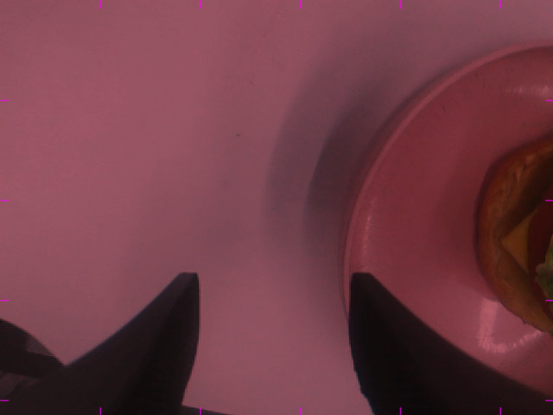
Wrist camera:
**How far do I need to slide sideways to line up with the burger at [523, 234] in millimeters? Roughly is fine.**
It's 115 mm to the right.

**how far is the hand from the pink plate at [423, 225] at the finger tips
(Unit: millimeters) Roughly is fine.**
137 mm from the fingertips.

